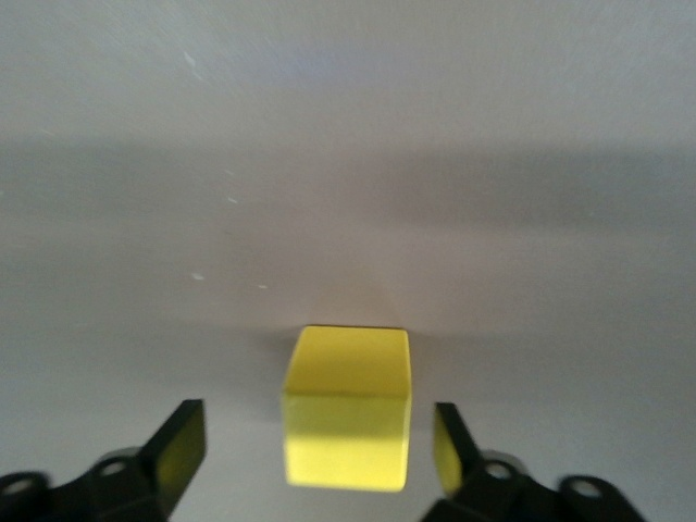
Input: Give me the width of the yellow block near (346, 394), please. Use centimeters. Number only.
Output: 4.7
